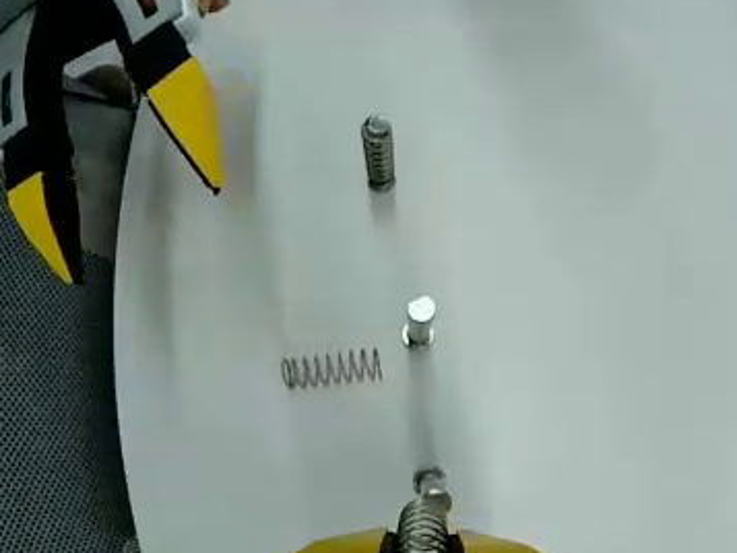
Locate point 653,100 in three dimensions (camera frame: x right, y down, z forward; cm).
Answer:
(22.2, -15.5, 28.0)

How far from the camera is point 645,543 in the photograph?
17.9 centimetres

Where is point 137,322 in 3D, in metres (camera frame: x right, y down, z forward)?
(-0.148, 0.024, 0.250)

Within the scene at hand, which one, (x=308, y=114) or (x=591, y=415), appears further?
(x=308, y=114)

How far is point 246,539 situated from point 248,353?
10.5cm

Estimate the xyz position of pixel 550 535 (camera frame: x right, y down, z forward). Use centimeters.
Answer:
(9.6, 13.7, 18.9)

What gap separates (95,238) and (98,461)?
6.11 inches

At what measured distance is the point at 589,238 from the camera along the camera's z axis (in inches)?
9.58

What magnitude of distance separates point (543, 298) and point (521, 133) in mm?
117

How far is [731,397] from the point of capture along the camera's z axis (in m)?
0.201

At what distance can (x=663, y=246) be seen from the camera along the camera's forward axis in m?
0.238

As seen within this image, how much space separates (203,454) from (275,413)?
0.167 ft

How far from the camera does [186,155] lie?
0.144 m

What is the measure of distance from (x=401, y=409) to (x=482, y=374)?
0.154 ft

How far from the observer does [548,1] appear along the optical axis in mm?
325

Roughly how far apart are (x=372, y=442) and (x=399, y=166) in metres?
0.165

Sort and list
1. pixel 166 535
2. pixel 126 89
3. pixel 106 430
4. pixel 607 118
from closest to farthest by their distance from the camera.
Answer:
pixel 166 535 < pixel 106 430 < pixel 607 118 < pixel 126 89

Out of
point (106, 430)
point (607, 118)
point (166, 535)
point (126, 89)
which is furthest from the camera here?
point (126, 89)

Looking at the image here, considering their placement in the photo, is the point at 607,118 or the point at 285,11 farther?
the point at 285,11

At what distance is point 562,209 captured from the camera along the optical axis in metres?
0.251

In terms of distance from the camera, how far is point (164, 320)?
249 millimetres

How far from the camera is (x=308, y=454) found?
216 millimetres

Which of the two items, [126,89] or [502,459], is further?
[126,89]
